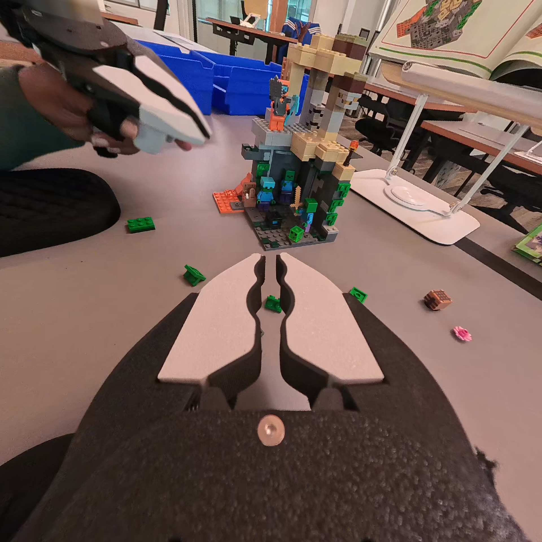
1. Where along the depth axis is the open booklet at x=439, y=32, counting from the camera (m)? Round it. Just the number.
0.31
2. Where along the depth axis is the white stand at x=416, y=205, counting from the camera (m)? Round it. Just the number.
0.40
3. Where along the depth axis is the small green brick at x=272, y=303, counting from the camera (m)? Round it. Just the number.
0.20
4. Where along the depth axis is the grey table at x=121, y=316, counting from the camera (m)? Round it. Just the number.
0.18
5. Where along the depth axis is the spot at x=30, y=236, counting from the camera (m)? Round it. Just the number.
0.20
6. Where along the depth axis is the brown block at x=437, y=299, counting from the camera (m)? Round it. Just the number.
0.23
